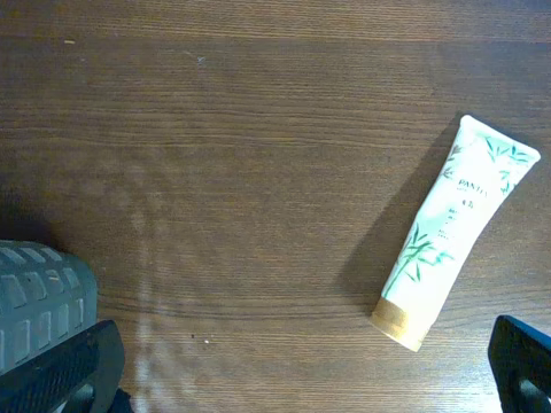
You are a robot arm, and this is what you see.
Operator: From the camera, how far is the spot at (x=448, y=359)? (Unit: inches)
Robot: It's 13.3 inches away.
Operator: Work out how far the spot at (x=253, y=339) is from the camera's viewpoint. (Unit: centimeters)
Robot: Estimated at 35.4 centimeters.
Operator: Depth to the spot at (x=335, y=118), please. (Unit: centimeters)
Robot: 35.4 centimeters.
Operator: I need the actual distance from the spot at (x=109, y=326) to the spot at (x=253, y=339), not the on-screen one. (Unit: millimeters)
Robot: About 276 millimeters apart.
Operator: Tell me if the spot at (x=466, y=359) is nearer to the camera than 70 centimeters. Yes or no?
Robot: yes
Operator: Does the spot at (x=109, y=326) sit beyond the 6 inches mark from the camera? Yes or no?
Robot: no
